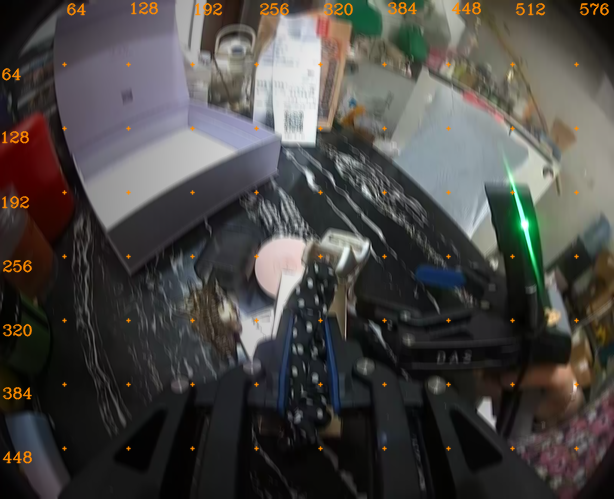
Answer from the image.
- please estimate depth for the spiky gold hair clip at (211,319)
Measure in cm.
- Estimated at 14.5 cm.
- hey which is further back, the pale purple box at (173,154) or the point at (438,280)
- The more distant is the pale purple box at (173,154).
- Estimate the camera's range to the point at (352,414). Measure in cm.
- 6.6 cm.
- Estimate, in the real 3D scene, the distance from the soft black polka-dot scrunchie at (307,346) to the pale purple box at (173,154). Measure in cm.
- My estimate is 33.8 cm.
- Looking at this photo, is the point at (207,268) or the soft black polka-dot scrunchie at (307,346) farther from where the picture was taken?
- My answer is the point at (207,268).
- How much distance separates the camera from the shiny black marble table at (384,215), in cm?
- It's 30.3 cm away.
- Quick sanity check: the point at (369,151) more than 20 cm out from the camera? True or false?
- true
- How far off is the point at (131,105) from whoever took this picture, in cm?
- Roughly 22.5 cm.
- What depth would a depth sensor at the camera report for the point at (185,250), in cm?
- The point at (185,250) sits about 20.8 cm away.
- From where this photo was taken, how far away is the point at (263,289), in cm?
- It's about 20.3 cm away.
